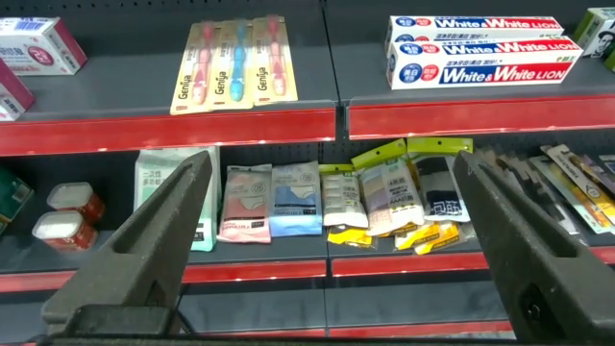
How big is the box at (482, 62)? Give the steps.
Actual size ≈ 21.6 cm
Edge pixels: (388, 66), (576, 59)
Size in the image = √((576 - 388)² + (66 - 59)²) = 188 px
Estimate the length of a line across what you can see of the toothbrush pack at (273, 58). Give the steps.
Actual size ≈ 5.1 cm
Edge pixels: (253, 62), (290, 56)
Size in the image = √((290 - 253)² + (62 - 56)²) = 37 px
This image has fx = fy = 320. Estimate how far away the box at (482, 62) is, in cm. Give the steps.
Distance from the camera = focal length · actual size / size in the image = 320 · 21.6 / 188 = 36.8 cm
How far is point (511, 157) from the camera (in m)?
0.857
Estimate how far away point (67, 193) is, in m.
0.723
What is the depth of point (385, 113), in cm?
36.2
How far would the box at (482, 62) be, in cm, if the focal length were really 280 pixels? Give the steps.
Distance from the camera = focal length · actual size / size in the image = 280 · 21.6 / 188 = 32.2 cm
